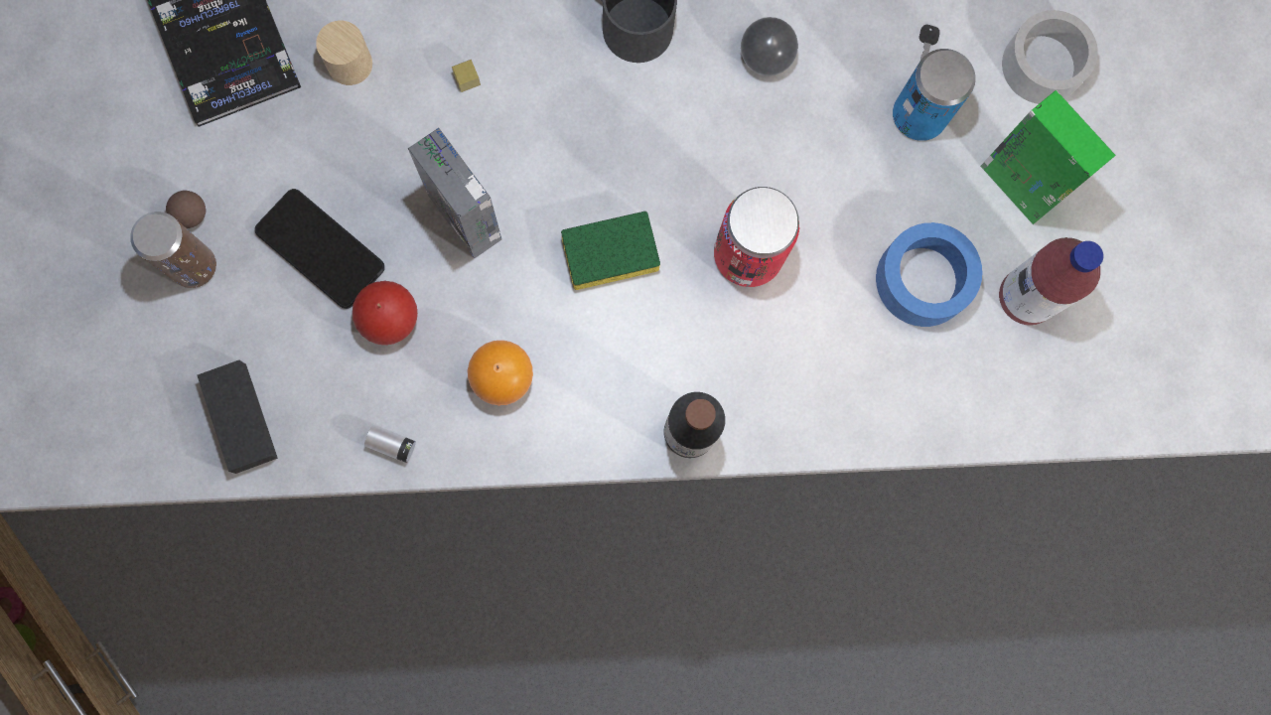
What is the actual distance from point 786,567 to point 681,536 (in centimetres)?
19.5

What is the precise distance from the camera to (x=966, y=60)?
1.43 meters

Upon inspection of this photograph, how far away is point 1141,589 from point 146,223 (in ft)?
5.92

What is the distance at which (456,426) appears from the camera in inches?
57.61

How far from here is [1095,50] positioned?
151.3 cm

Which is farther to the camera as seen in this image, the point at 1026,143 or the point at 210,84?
the point at 210,84

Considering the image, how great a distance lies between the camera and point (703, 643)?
229.6 centimetres

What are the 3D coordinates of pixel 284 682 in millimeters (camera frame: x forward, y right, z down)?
(2263, -609, 564)

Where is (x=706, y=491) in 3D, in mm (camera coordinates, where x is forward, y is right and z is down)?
(2343, 127, 240)

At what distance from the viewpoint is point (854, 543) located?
2334mm

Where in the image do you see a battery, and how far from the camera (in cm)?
(389, 443), 143.2 cm

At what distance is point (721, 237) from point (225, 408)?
0.57 metres

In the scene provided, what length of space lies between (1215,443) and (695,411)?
62.5 cm

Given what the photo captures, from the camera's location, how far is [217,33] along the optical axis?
4.998 ft

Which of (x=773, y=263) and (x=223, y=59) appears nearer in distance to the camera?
(x=773, y=263)

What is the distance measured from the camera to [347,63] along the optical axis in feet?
4.82

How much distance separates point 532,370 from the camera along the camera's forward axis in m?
1.44
